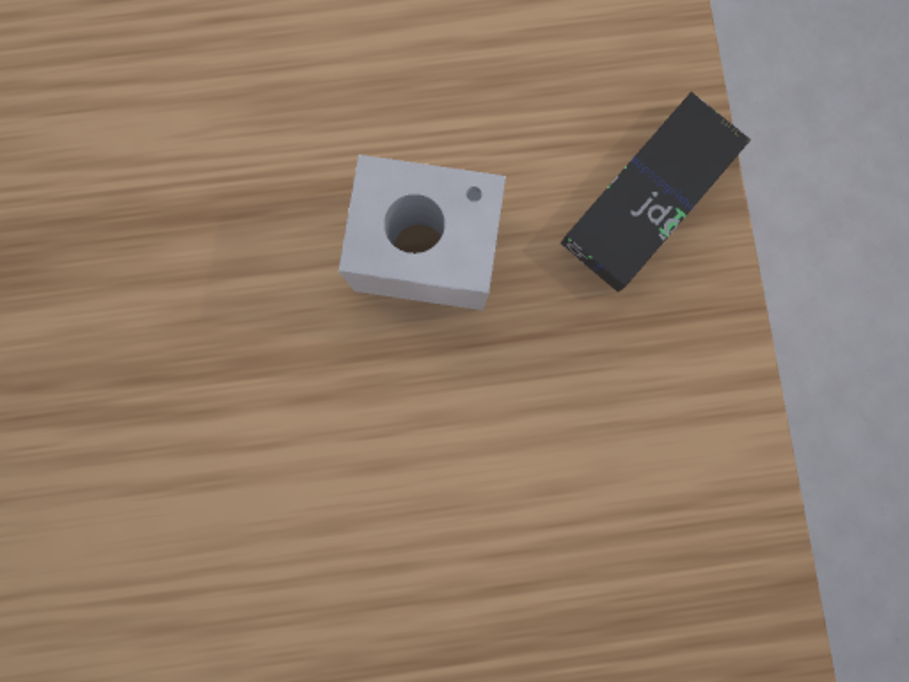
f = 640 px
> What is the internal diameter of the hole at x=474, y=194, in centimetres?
Approx. 0.8 cm.
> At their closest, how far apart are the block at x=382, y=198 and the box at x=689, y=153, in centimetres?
Approx. 3.7 cm.
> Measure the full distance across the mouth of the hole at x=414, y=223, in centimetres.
Approx. 2.9 cm.
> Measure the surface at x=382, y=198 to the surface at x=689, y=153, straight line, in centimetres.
Approx. 17.0 cm.
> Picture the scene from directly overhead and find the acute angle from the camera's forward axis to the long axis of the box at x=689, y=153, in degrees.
Approx. 37 degrees.
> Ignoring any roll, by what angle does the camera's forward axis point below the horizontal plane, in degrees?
Approx. 84 degrees.
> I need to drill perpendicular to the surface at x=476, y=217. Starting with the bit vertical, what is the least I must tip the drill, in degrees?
Approx. 0 degrees.
